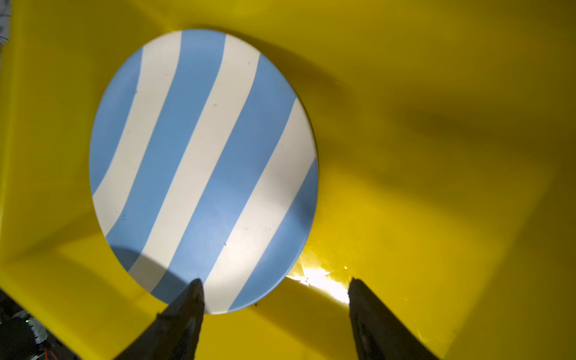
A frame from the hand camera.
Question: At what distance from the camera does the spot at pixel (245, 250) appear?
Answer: Looks like 15.2 cm.

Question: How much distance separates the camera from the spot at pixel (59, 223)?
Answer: That's 18.0 cm.

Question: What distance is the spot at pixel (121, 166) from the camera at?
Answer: Looks like 17.7 cm.

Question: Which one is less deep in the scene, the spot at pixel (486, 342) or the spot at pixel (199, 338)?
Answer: The spot at pixel (199, 338) is closer.

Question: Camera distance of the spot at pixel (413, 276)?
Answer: Depth: 16.0 cm.

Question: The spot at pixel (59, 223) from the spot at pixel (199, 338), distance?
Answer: Approximately 19.1 cm.

